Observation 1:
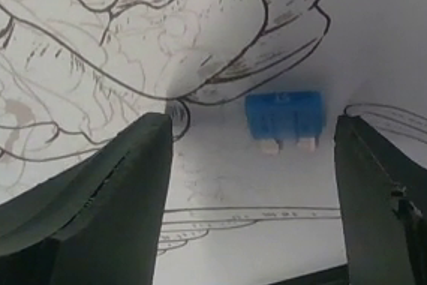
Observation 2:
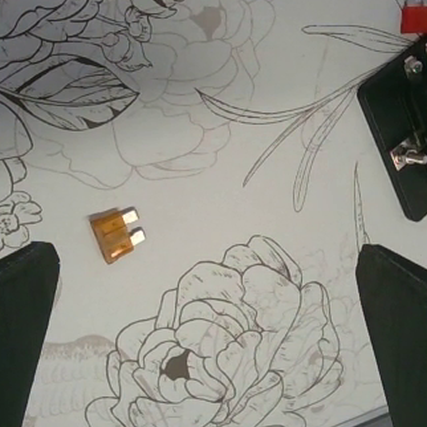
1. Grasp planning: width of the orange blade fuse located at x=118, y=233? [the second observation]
18 mm
